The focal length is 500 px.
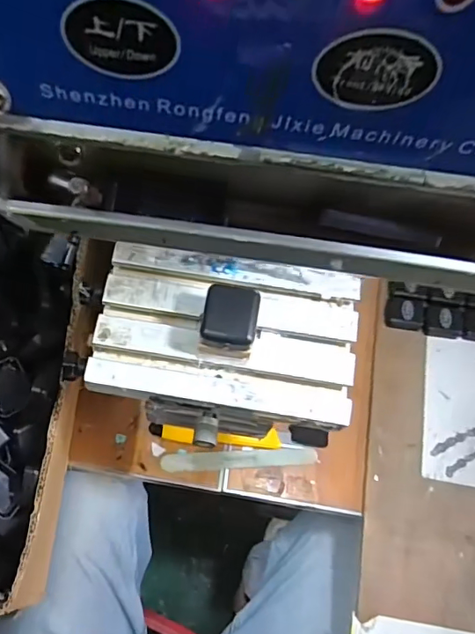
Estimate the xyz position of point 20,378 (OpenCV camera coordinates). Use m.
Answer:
(-0.192, 0.053, 0.418)

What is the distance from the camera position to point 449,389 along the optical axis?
0.63m

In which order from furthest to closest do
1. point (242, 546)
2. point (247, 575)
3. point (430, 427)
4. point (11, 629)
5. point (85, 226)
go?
point (242, 546) > point (247, 575) > point (430, 427) > point (11, 629) > point (85, 226)

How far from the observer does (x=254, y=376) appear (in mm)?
378

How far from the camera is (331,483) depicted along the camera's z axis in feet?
1.84

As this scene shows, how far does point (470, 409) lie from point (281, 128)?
1.903 feet

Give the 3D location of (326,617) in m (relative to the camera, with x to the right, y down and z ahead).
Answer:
(0.109, 0.360, 0.560)

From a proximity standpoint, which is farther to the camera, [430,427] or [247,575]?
[247,575]

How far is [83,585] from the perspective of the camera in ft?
1.60

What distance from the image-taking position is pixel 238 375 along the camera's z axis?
1.236 ft

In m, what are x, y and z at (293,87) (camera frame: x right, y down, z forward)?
(0.010, -0.044, 0.116)

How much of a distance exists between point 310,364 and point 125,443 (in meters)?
0.27

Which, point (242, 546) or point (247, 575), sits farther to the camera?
point (242, 546)

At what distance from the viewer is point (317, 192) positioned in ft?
0.60

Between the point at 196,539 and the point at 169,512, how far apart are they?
3.72 inches

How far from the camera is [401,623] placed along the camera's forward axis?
0.48 meters

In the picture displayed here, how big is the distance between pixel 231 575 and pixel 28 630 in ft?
2.44

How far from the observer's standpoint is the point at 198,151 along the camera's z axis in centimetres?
13.1

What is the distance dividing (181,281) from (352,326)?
13.4 centimetres

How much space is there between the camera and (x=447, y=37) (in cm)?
10.7

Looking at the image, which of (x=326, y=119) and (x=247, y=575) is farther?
(x=247, y=575)

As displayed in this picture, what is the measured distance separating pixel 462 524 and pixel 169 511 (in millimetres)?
748

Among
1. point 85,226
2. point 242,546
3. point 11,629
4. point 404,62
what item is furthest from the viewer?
point 242,546
